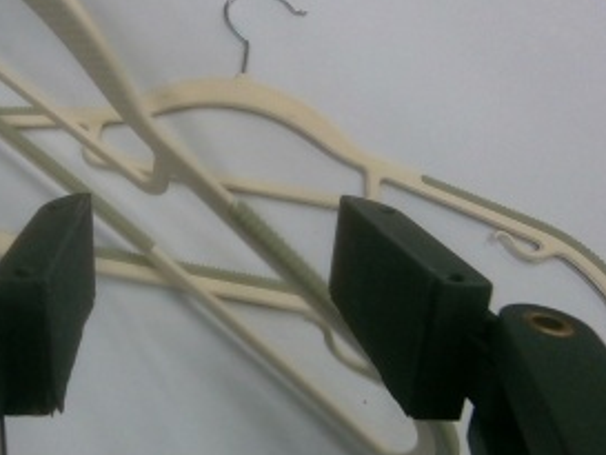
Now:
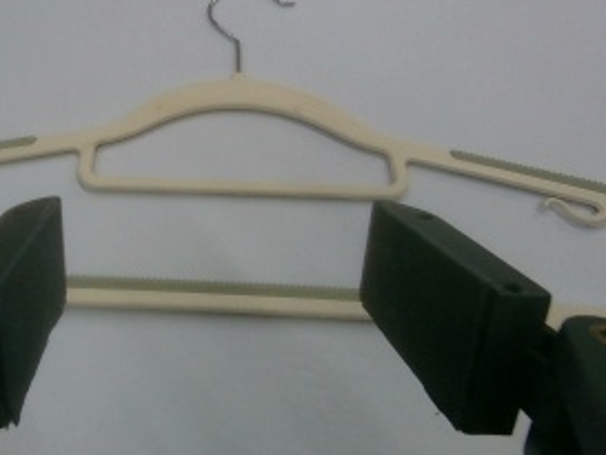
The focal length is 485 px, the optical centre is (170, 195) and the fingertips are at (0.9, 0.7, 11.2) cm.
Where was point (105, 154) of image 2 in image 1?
[110, 133]
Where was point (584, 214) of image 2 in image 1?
[527, 249]
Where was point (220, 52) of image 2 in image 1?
[230, 51]
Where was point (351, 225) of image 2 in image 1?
[321, 229]
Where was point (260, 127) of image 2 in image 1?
[255, 128]
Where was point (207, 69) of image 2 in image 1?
[214, 66]
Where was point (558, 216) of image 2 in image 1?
[504, 248]
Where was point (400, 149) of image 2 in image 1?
[377, 167]
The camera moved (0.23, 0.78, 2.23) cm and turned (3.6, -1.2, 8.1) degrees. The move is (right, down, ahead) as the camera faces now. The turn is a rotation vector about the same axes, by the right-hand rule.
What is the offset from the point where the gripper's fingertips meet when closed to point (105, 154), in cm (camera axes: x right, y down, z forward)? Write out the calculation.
Match in image 1: (110, 133)
Lens distortion: small
Corrected for the turn = (110, 133) rotated by (-3.6, 1.2, -8.1) degrees = (115, 172)
Parallax in y = 172 - 154 = 18 px
Pixels from centre = 172 - 195 = -23 px
Depth = (focal length · move down - pixels from centre · move ahead) / parallax = (485 · 0.78 - (-23) · 2.23) / 18 = (378.3 - (-51.29)) / 18 = 429.59 / 18 = 23.9 cm
Right of the camera = (x - centre x) · depth / focal length = (105 - 170) · 23.9 / 485 = -3.2 cm
Down from the camera = (y - centre y) · depth / focal length = (154 - 195) · 23.9 / 485 = -2.0 cm
Offset = (right, down, depth) - fingertips = (-3.2, -2.0, 23.9) - (0.9, 0.7, 11.2) = (-4.1, -2.7, 12.7) cm
Is that point where the fingertips would close? no
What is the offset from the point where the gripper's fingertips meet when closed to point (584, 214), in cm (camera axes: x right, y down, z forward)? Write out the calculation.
Match in image 1: (527, 249)
Lens distortion: small
Corrected for the turn = (527, 249) rotated by (-3.6, 1.2, -8.1) degrees = (551, 228)
Parallax in x = 551 - 584 = -33 px
Pixels from centre = 551 - 170 = 381 px
Depth = (focal length · move right - pixels from centre · move ahead) / parallax = (485 · 0.23 - 381 · 2.23) / (-33) = (111.55 - 849.63) / (-33) = -738.08 / (-33) = 22.4 cm
Right of the camera ≈ 19.4 cm
Down from the camera ≈ 0.9 cm
Offset = (right, down, depth) - fingertips = (19.4, 0.9, 22.4) - (0.9, 0.7, 11.2) = (18.5, 0.2, 11.2) cm
Is that point where the fingertips would close? no
